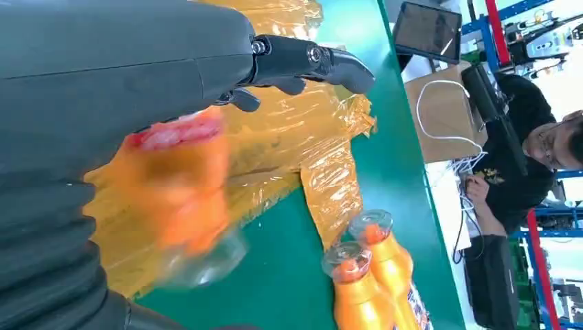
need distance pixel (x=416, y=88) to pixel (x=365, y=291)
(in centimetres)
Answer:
I'd say 49.9 cm.
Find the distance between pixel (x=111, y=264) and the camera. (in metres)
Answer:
About 0.206 m.
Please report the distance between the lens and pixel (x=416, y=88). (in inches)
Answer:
It's 26.4 in away.
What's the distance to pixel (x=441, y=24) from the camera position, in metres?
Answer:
About 0.674 m from the camera.
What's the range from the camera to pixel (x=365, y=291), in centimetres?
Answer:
Roughly 34.5 cm.
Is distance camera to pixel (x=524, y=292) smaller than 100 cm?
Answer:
no
